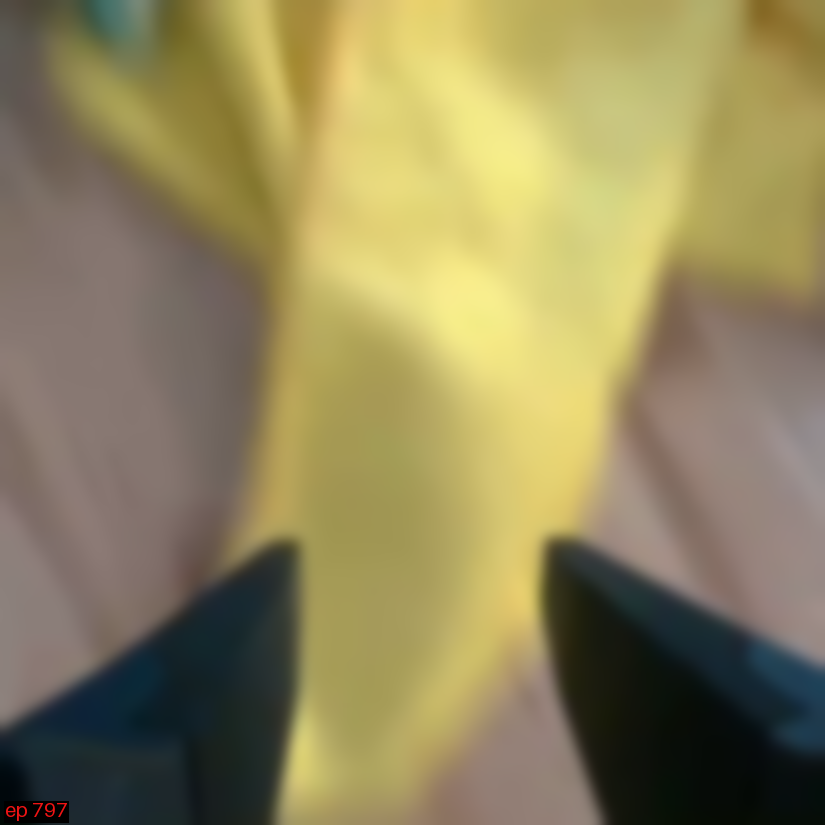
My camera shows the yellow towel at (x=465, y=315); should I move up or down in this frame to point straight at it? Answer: For the jaws to point directly at the yellow towel at (x=465, y=315), the camera frame direction is up.
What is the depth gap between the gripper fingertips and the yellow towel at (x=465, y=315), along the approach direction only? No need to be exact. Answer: Moving straight along its axis, the tool tip reaches the level of the yellow towel at (x=465, y=315) after 9 centimeters.
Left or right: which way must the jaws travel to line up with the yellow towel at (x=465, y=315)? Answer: Aligning the TCP with the yellow towel at (x=465, y=315) requires a shift to the right.
